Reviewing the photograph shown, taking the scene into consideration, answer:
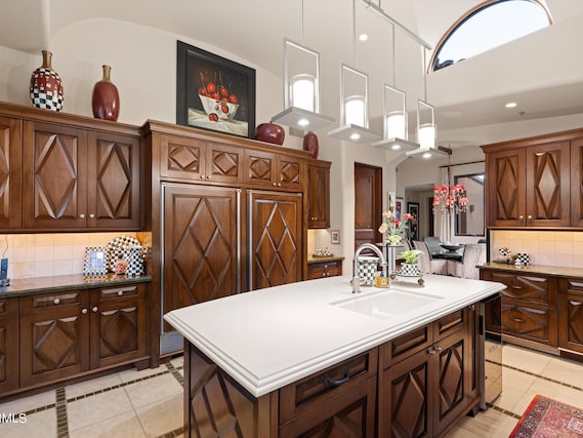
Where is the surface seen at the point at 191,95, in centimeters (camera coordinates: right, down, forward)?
(-125, -152, 370)

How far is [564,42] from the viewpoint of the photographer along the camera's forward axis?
121 inches

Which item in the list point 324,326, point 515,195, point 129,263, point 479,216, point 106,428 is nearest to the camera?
point 324,326

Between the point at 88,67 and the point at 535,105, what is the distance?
5.03 meters

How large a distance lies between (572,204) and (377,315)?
3.18 meters

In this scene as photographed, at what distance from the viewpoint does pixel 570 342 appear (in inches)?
127

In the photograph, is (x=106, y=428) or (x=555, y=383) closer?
(x=106, y=428)

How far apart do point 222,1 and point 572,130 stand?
4.05 m

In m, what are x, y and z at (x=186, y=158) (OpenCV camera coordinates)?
(-1.08, -0.62, 3.09)

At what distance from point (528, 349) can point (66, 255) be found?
506 cm

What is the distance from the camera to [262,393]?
911 millimetres

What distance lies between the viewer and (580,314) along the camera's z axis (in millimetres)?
3169

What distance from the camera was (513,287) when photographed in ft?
11.8

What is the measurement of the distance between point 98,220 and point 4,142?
0.92 metres

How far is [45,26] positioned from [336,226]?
13.4 feet

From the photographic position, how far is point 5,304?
7.33ft

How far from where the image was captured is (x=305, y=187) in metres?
4.13

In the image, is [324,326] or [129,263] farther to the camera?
[129,263]

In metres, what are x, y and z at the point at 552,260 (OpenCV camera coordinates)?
(3.24, 0.51, 3.89)

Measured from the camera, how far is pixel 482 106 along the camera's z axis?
3.84m

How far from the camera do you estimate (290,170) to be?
13.0 ft

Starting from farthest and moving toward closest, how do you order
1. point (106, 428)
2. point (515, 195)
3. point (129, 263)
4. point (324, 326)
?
point (515, 195) → point (129, 263) → point (106, 428) → point (324, 326)

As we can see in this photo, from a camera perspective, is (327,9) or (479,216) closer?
(327,9)
